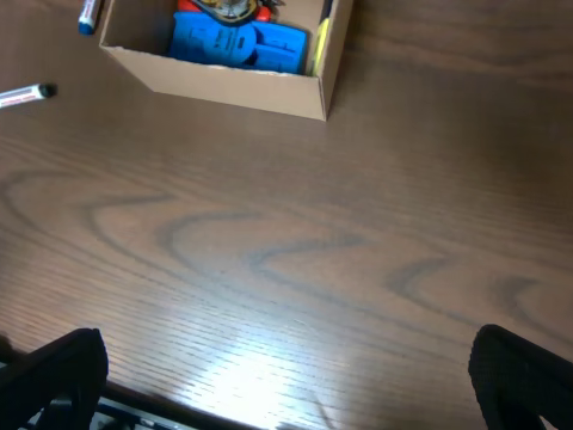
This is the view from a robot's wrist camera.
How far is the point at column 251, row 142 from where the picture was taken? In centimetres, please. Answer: 39.7 centimeters
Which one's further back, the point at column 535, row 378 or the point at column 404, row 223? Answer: the point at column 404, row 223
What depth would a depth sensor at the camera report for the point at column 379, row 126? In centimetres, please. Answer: 38.1 centimeters
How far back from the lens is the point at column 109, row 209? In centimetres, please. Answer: 41.1 centimeters
